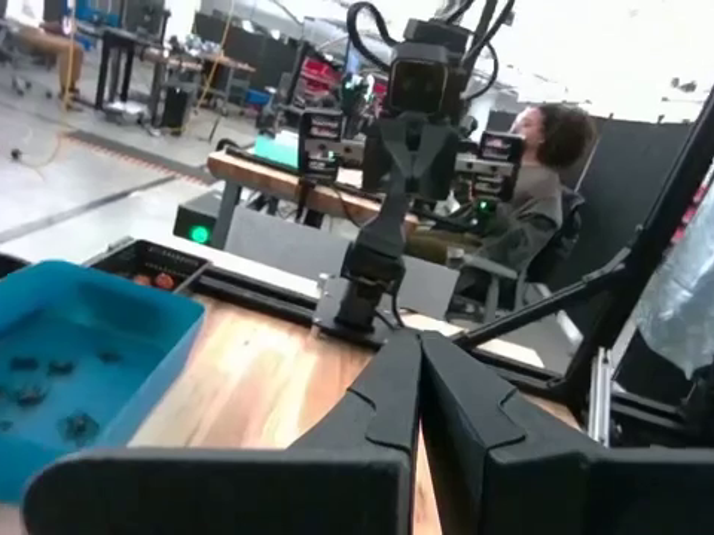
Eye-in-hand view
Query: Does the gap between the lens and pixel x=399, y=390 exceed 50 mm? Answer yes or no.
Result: Yes
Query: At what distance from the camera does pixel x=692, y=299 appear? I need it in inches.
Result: 94.4 in
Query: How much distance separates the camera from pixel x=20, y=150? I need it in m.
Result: 3.701 m
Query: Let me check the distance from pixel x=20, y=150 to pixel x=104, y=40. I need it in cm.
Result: 188.7 cm
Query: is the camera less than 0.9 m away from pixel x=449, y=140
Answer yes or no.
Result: Yes
